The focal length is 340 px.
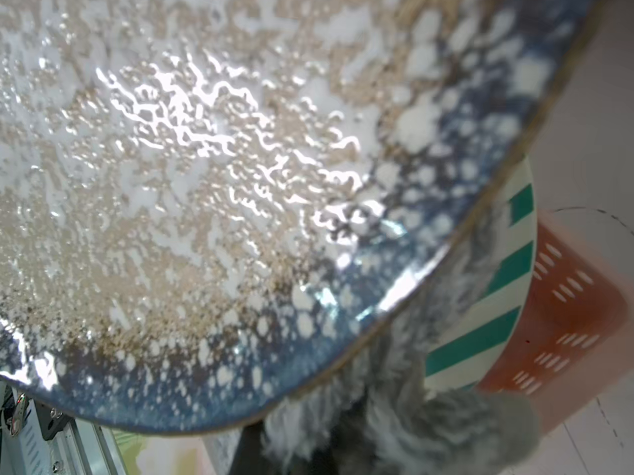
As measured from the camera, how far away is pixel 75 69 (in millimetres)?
77

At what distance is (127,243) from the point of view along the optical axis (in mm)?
90

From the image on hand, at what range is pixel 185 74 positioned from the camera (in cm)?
7.0

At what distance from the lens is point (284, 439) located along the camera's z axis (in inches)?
2.77

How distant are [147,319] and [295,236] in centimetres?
5.5

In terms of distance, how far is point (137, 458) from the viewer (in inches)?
12.61

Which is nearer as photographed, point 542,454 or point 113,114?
point 113,114

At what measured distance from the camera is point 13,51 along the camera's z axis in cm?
7.9

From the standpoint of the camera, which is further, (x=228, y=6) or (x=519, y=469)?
(x=519, y=469)

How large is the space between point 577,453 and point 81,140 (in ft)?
0.896

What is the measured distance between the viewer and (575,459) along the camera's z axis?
0.208m

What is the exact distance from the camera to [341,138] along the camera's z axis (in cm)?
6.2

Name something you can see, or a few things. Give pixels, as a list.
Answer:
- fluffy grey cloth (399, 429)

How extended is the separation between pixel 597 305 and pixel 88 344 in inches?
8.08

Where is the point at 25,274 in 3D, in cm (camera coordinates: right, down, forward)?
(-10.4, 1.2, 10.9)

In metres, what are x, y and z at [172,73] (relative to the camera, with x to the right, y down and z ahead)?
(-0.033, -0.035, 0.071)

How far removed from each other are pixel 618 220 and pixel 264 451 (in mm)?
250

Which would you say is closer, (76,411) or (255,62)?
(255,62)
